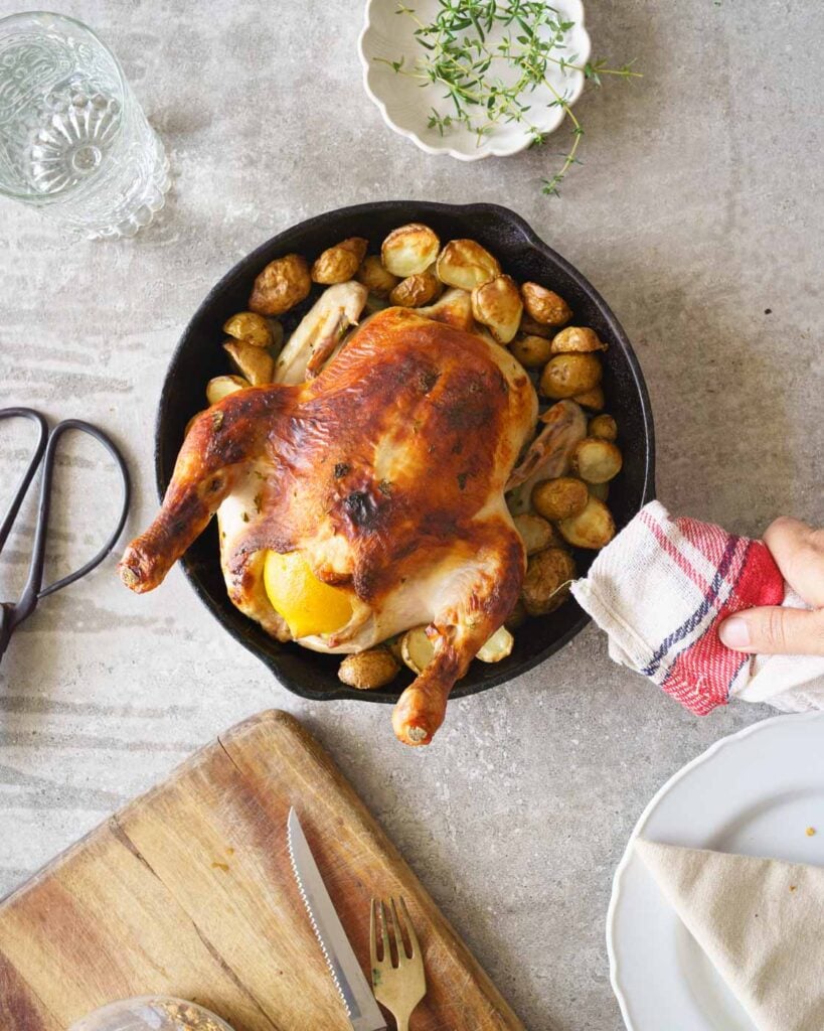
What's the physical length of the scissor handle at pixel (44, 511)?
about 12.0 cm
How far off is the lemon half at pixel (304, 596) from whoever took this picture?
about 73.0 cm
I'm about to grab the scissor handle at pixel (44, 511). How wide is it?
about 4.7 cm
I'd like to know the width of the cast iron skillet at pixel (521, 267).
about 26.0 cm
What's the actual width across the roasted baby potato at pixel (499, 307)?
about 2.6 cm
